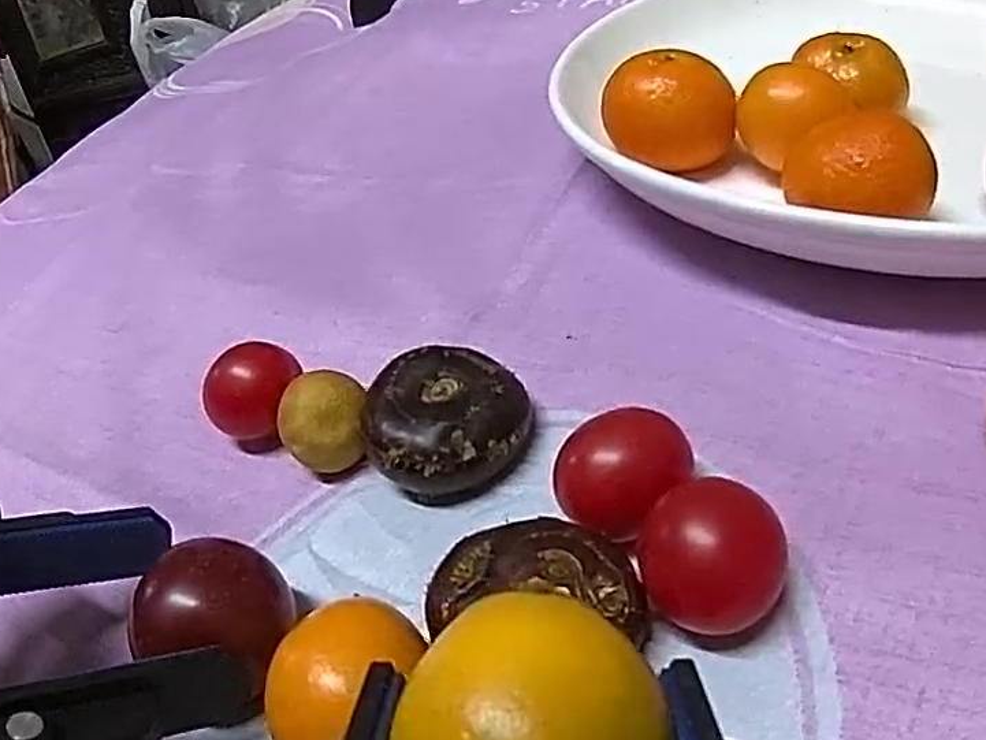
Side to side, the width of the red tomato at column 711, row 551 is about 2.8 cm.
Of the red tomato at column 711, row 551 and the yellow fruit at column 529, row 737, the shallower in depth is the yellow fruit.
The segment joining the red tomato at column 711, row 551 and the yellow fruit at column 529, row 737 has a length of 6.9 cm.
